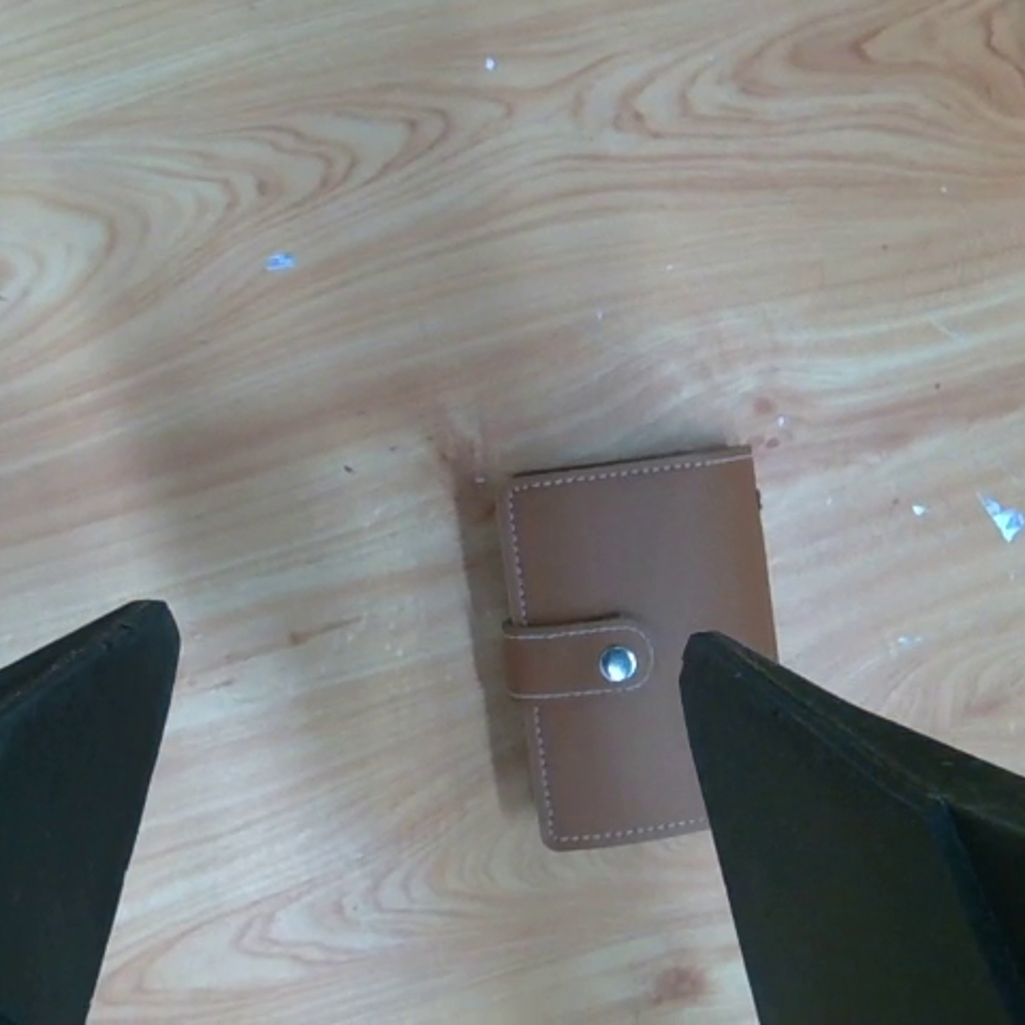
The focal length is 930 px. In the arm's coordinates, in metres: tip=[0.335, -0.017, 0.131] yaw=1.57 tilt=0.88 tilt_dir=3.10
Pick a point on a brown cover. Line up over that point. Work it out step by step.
Brown cover: at (635, 534)
Going straight down, the gripper lands at: (393, 585)
Error right in the image ≈ 0.065 m
Error up in the image ≈ 0.016 m
Image right, in the arm's axes = (cos(yaw), sin(yaw)) = (cos(1.57), sin(1.57)) = (0.001, 1.000)
Image up, in the arm's axes = (-sin(yaw), cos(yaw)) = (-1.000, 0.001)
Move = error right × image right + error up × image up = 0.065 × (0.001, 1.000) + 0.016 × (-1.000, 0.001) = (-0.016, 0.065) m
Target = tip + move = (0.335, -0.017) + (-0.016, 0.065) = (0.319, 0.048) m
Length of the move = √((-0.016)² + 0.065²) = 0.067 m
Already lined up (within 0.02 m)? 0.067 ≥ 0.02, so no
